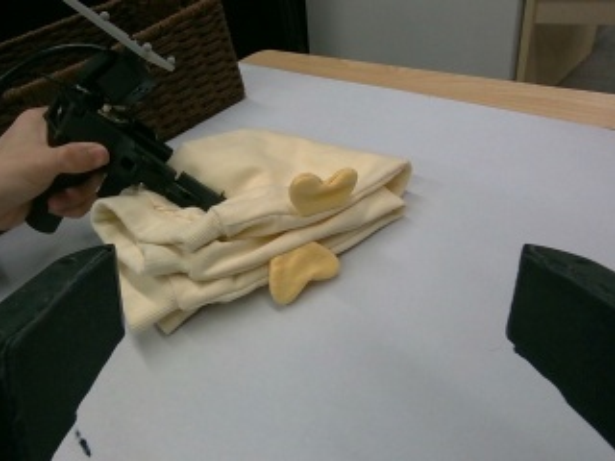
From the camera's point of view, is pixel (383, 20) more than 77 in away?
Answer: nope
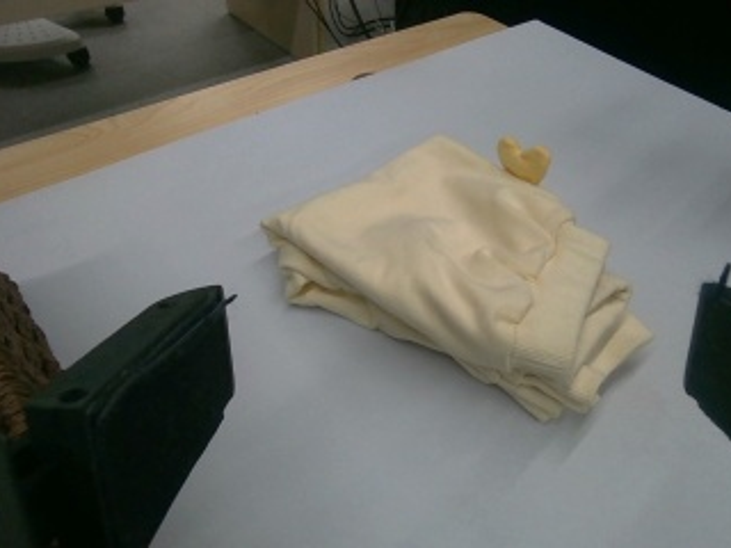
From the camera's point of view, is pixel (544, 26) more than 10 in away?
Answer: yep
